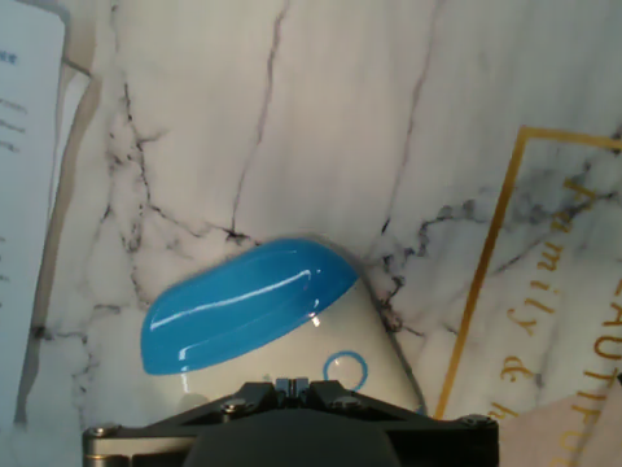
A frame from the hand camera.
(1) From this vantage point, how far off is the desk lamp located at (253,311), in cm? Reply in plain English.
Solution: Relative to the camera, the desk lamp located at (253,311) sits at a depth of 35.1 centimetres.
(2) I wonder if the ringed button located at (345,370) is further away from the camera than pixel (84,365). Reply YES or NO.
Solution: NO
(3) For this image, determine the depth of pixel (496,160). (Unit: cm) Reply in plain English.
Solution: In camera coordinates, pixel (496,160) has a depth of 33.4 centimetres.
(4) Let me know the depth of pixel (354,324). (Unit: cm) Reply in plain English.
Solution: The camera is separated from pixel (354,324) by 34.7 centimetres.
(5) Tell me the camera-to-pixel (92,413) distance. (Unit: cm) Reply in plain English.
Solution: The z-distance from the camera to pixel (92,413) is 42.4 centimetres.
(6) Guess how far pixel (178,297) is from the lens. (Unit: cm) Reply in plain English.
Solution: Seen from the camera, pixel (178,297) lies at a depth of 36.5 centimetres.
